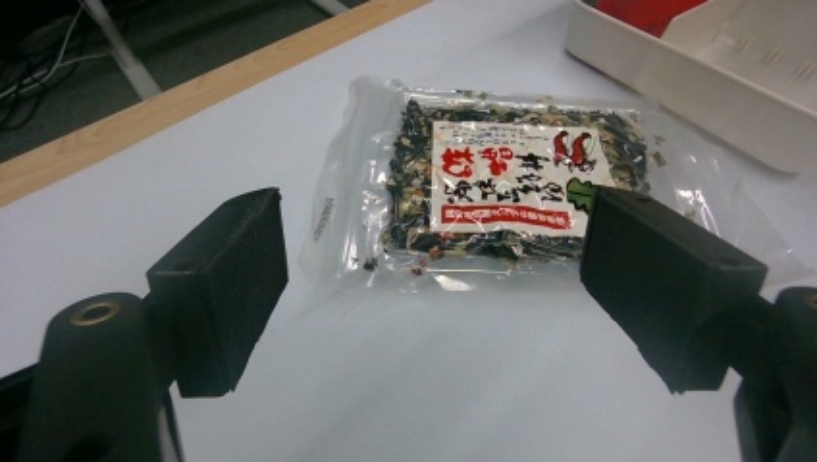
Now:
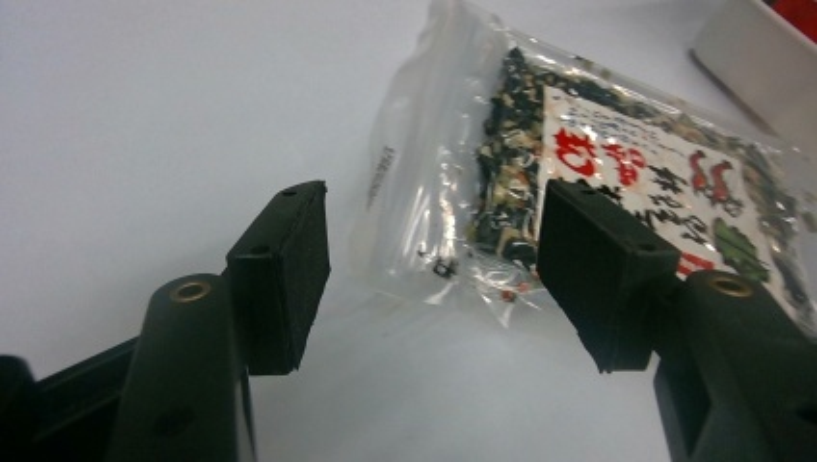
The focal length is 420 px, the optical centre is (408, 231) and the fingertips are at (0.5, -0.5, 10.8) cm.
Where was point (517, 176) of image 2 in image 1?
[415, 192]
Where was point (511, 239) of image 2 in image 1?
[414, 235]
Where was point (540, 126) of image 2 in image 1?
[430, 152]
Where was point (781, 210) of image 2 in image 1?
[632, 157]
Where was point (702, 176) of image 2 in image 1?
[563, 150]
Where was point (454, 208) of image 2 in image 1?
[373, 225]
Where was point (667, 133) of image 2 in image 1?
[534, 126]
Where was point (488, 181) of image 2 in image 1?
[395, 201]
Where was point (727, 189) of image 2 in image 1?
[584, 154]
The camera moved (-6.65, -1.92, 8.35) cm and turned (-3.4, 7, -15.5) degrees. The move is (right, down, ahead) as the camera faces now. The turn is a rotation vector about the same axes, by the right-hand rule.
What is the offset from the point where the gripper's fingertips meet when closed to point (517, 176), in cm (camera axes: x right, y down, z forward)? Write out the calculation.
Match in image 1: (415, 192)
Lens distortion: small
Without the rotation = (415, 192) rotated by (3.4, -7, 15.5) degrees = (378, 163)
Parallax in x = 378 - 517 = -139 px
Pixels from centre = 378 - 408 = -30 px
Depth = (focal length · move right - pixels from centre · move ahead) / parallax = (420 · (-6.65) - (-30) · 8.35) / (-139) = (-2793 - (-250.5)) / (-139) = -2542.5 / (-139) = 18.3 cm
Right of the camera = (x - centre x) · depth / focal length = (517 - 408) · 18.3 / 420 = 4.7 cm
Down from the camera = (y - centre y) · depth / focal length = (176 - 231) · 18.3 / 420 = -2.4 cm
From the fingertips = (right, down, depth) - fingertips = (4.7, -2.4, 18.3) - (0.5, -0.5, 10.8) = (4.2, -1.9, 7.5) cm
Is that point where the fingertips would close? no
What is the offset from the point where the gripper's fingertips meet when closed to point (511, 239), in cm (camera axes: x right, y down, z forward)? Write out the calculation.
Match in image 1: (414, 235)
Lens distortion: small
Without the rotation = (414, 235) rotated by (3.4, -7, 15.5) degrees = (365, 205)
Parallax in x = 365 - 511 = -146 px
Pixels from centre = 365 - 408 = -43 px
Depth = (focal length · move right - pixels from centre · move ahead) / parallax = (420 · (-6.65) - (-43) · 8.35) / (-146) = (-2793 - (-359.05)) / (-146) = -2433.95 / (-146) = 16.7 cm
Right of the camera = (x - centre x) · depth / focal length = (511 - 408) · 16.7 / 420 = 4.1 cm
Down from the camera = (y - centre y) · depth / focal length = (239 - 231) · 16.7 / 420 = 0.3 cm
From the fingertips = (right, down, depth) - fingertips = (4.1, 0.3, 16.7) - (0.5, -0.5, 10.8) = (3.6, 0.8, 5.9) cm
Is that point where the fingertips would close? no
